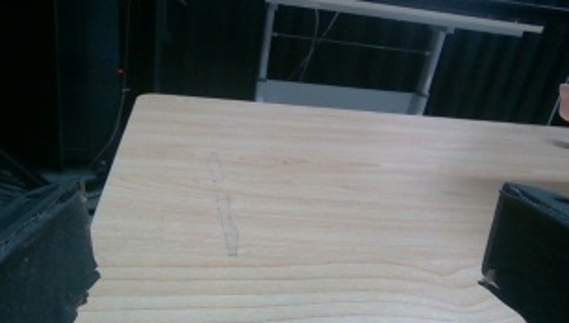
### What's the depth to pixel x=260, y=312?
Approximately 0.195 m

### Pixel x=267, y=266 and pixel x=340, y=143: which of them is farther from the lens?
Pixel x=340, y=143

### Pixel x=188, y=41 or pixel x=499, y=164, farther from camera?
Pixel x=188, y=41

### Pixel x=145, y=134 is how far from the camera?
Approximately 0.374 m

### How far away does pixel x=462, y=214 sit from the point where this was shot?
Approximately 0.327 m

